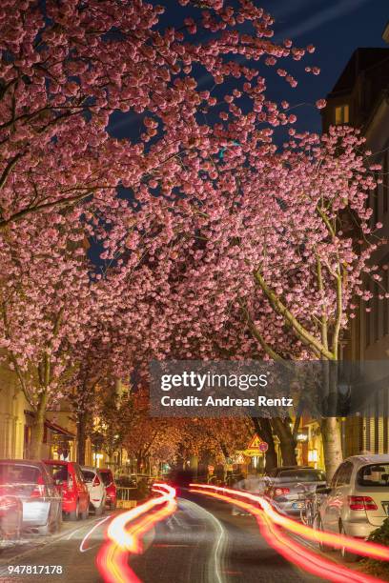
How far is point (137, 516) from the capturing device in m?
31.1

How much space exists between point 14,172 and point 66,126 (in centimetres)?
233

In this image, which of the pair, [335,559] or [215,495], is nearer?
[335,559]

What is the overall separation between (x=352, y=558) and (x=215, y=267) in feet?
57.5

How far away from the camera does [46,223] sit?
30375mm

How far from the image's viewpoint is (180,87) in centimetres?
1902

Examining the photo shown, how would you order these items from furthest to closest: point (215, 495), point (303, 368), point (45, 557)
point (215, 495)
point (303, 368)
point (45, 557)

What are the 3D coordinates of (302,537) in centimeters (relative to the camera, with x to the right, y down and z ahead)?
(213, 484, 2122)

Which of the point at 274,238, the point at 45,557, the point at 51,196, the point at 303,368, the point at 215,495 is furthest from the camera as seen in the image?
the point at 215,495

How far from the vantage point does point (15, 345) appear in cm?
3684

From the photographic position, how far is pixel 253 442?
4522 centimetres

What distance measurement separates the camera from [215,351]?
4616 cm

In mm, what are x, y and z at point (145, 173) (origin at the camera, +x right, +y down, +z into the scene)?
(-1032, -2474, 22703)

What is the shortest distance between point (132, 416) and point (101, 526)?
4958 centimetres

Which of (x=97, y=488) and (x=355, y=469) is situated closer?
(x=355, y=469)

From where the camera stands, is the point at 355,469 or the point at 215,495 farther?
the point at 215,495

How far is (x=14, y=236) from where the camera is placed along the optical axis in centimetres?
2664

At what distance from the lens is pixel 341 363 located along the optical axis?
46.8 meters

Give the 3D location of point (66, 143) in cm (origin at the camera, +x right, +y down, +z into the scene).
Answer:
(-248, -287, 2092)

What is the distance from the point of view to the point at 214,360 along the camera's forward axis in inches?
1827

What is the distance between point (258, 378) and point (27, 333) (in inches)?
494

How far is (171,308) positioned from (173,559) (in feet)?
83.7

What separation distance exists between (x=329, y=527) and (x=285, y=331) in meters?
28.0
